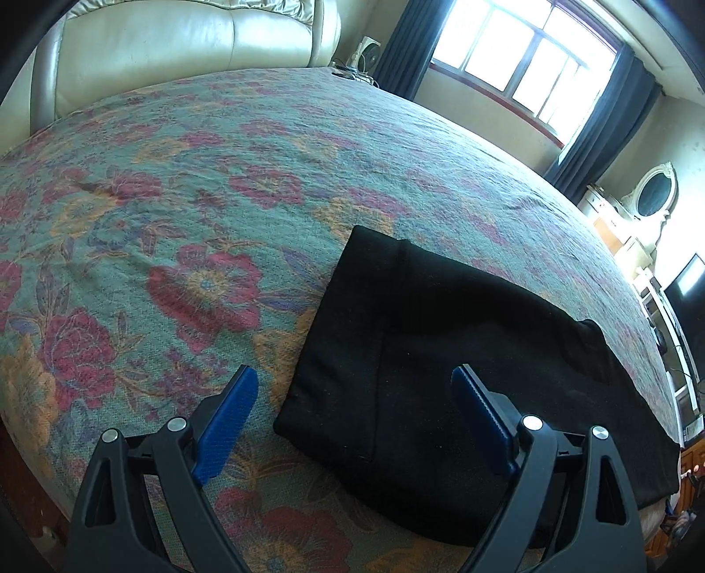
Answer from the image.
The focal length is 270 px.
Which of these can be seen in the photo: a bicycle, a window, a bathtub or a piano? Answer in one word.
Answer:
Window
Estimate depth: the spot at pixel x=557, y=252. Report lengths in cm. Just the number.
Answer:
41.8
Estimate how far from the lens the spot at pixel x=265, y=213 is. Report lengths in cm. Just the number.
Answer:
22.3
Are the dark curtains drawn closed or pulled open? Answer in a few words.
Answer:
Pulled open
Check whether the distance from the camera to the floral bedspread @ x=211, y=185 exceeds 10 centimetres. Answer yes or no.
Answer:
Yes.
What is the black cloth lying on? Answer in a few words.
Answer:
A bed with a floral cover
